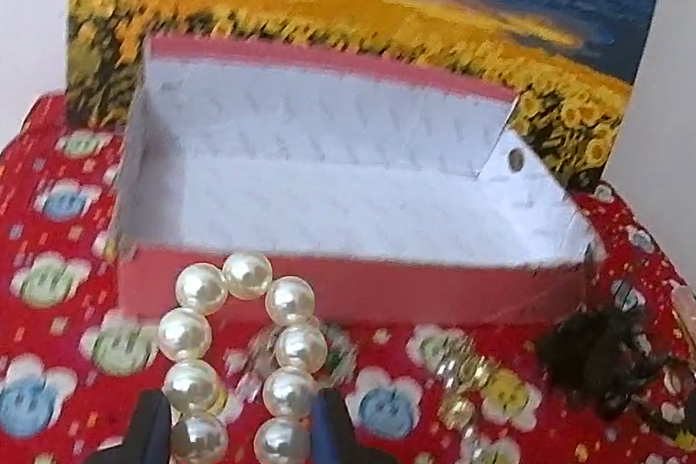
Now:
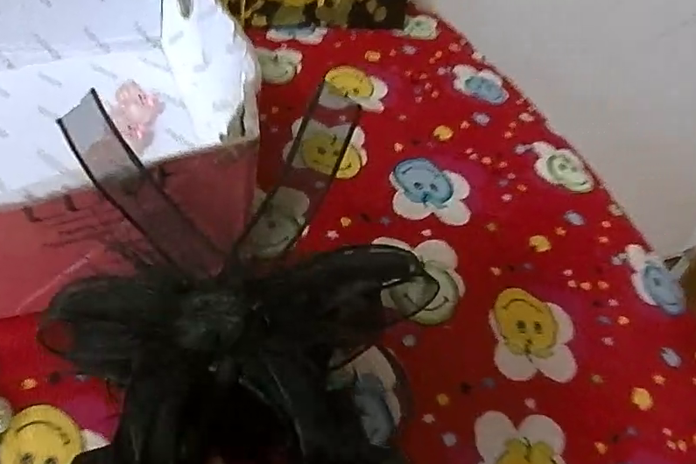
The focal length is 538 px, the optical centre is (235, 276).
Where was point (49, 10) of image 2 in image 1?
[428, 139]
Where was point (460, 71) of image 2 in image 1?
[629, 229]
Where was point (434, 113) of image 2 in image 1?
[622, 255]
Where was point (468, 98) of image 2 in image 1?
[636, 248]
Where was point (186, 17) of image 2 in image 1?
[514, 170]
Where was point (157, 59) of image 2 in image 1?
[477, 187]
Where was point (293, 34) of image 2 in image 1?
hidden
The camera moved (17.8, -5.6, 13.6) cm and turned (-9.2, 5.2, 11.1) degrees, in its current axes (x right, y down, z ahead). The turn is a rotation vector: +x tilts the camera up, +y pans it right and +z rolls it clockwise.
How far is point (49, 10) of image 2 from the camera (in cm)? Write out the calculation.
Match in image 1: (428, 139)
Lens distortion: too large to triangulate
Depth ≈ 23.4 cm
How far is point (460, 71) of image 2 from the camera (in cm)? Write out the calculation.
Match in image 1: (629, 229)
Lens distortion: too large to triangulate
Depth ≈ 27.8 cm
